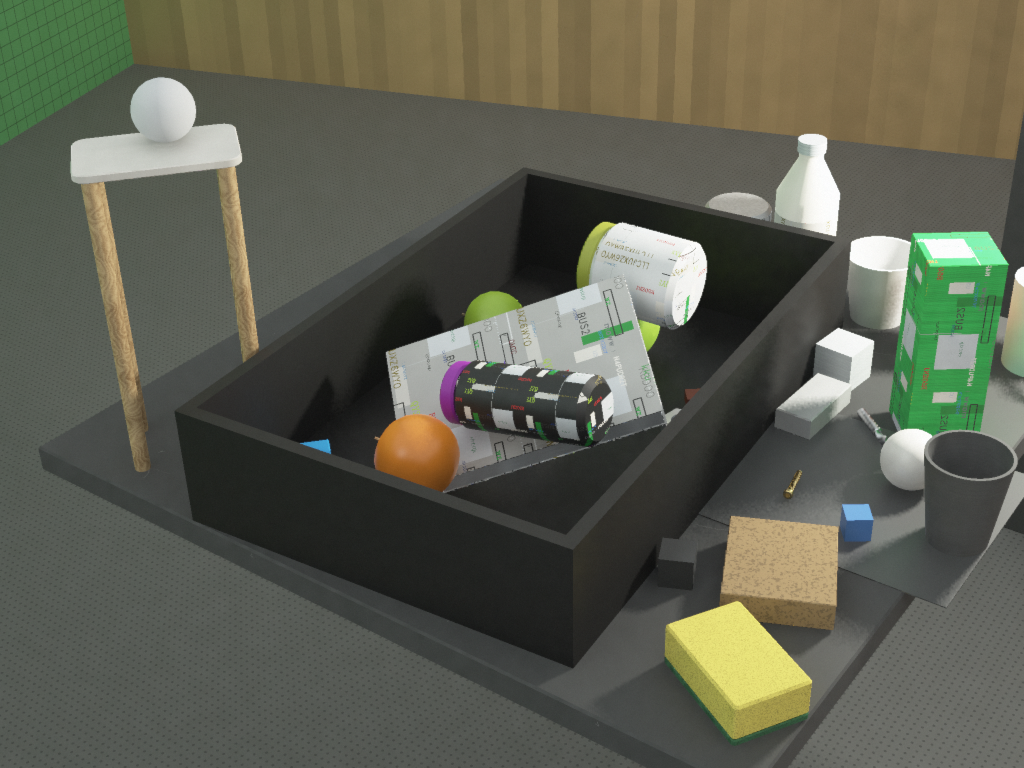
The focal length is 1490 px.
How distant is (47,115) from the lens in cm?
459.4

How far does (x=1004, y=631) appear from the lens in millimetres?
2496

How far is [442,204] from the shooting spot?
3.985 metres

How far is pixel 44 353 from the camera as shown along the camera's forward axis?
3.360 m

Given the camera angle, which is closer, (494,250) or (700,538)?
(700,538)

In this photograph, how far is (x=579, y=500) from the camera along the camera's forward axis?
137.9 cm

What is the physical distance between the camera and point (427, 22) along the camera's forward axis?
4.544m

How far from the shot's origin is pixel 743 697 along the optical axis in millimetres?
1104

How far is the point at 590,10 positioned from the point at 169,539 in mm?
2268

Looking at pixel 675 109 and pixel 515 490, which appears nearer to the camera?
pixel 515 490

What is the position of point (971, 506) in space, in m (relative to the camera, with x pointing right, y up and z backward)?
(0.388, -0.104, -1.260)

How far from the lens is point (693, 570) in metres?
1.259

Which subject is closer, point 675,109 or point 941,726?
point 941,726

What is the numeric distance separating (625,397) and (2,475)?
1.958m

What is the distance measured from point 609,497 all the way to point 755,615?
16.5cm

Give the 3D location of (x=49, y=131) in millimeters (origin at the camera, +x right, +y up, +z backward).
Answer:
(-1393, 761, -4492)

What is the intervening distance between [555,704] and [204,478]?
0.387m
